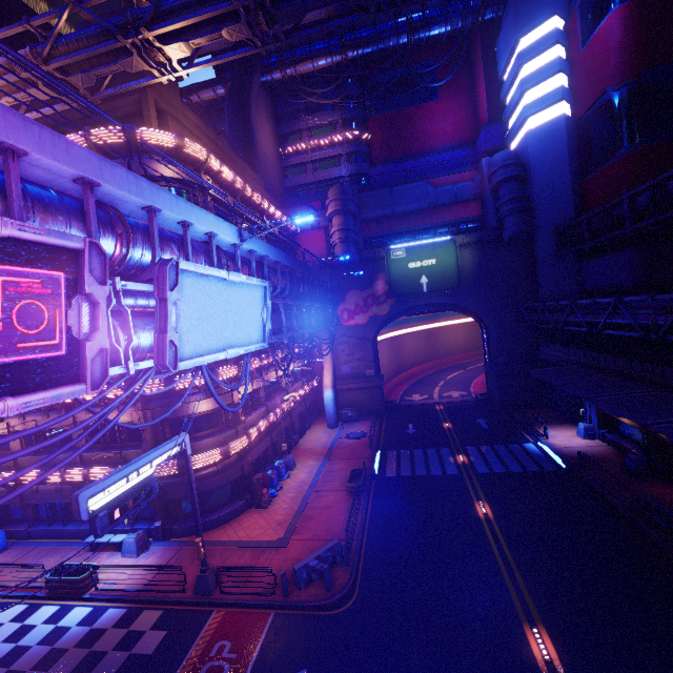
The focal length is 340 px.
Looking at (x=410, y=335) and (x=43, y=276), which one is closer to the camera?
(x=43, y=276)

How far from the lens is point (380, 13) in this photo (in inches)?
546

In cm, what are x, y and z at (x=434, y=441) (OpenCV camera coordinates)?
(861, 916, 2947)

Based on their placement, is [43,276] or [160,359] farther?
[160,359]

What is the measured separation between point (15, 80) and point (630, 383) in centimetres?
3422

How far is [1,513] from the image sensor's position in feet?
74.6

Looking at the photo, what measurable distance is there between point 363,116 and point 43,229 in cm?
5152

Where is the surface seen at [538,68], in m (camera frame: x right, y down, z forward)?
(19.13, -25.29, 31.80)

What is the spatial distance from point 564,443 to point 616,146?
2314 centimetres

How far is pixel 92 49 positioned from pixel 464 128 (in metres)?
43.9

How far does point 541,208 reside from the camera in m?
33.2

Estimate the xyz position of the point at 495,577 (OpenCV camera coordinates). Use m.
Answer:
(6.69, 10.14, 14.14)

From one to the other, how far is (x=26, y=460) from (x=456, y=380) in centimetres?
4927

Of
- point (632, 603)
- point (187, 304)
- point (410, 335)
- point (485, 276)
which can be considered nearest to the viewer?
point (187, 304)

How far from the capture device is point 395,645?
1183 cm

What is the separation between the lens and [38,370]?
5.89 m

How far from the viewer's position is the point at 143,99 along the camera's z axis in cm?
1948

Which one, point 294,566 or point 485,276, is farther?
point 485,276

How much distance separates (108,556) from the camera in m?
18.7

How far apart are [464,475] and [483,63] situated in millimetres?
45480

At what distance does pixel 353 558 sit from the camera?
1606cm

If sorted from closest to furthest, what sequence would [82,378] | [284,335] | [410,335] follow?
[82,378] → [284,335] → [410,335]

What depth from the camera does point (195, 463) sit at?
62.6ft
